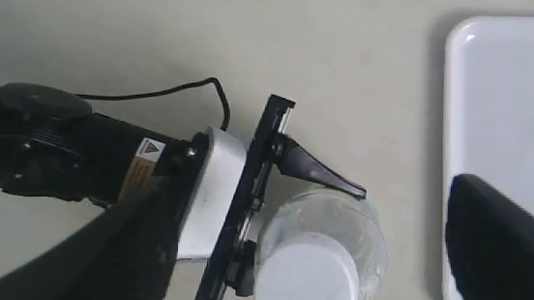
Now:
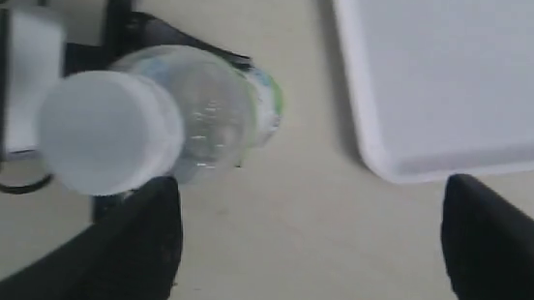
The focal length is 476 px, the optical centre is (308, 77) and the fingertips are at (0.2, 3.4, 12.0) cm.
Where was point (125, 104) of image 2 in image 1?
[336, 271]
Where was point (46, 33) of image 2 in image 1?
[236, 162]
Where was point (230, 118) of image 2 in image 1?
[372, 269]
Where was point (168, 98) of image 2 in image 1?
[351, 259]
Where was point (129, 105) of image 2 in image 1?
[339, 273]
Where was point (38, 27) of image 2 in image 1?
[229, 156]
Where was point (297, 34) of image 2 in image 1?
[403, 169]
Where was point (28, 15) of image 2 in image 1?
[223, 145]
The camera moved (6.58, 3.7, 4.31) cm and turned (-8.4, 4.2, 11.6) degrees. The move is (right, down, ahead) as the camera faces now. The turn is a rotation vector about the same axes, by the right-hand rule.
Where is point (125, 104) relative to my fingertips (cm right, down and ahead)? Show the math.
In image 1: (336, 271)
Lens distortion: small
With the camera's turn undone = (336, 271) rotated by (8.4, -4.2, -11.6) degrees = (330, 188)
Parallax in x = 330 - 125 = 205 px
Pixels from centre = 330 - 308 = 22 px
Depth = (focal length * move right - pixels from centre * move ahead) / parallax = (476 * 6.58 - 22 * 4.31) / 205 = (3132.08 - 94.82) / 205 = 3037.26 / 205 = 14.8 cm
Right of the camera = (x - centre x) * depth / focal length = (125 - 308) * 14.8 / 476 = -5.7 cm
Down from the camera = (y - centre y) * depth / focal length = (104 - 77) * 14.8 / 476 = 0.8 cm
From the fingertips = (right, down, depth) - fingertips = (-5.7, 0.8, 14.8) - (0.2, 3.4, 12.0) = (-5.9, -2.6, 2.8) cm
Would closing now pinch that exact spot? no
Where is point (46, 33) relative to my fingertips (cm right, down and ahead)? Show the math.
In image 1: (236, 162)
Lens distortion: small
With the camera's turn undone = (236, 162) rotated by (8.4, -4.2, -11.6) degrees = (213, 109)
Parallax in x = 213 - 46 = 167 px
Pixels from centre = 213 - 308 = -95 px
Depth = (focal length * move right - pixels from centre * move ahead) / parallax = (476 * 6.58 - (-95) * 4.31) / 167 = (3132.08 - (-409.45)) / 167 = 3541.53 / 167 = 21.2 cm
Right of the camera: about -11.5 cm
Down from the camera: about -2.0 cm
From the fingertips = (right, down, depth) - fingertips = (-11.5, -2.0, 21.2) - (0.2, 3.4, 12.0) = (-11.7, -5.4, 9.2) cm
Would closing now pinch that exact spot? no
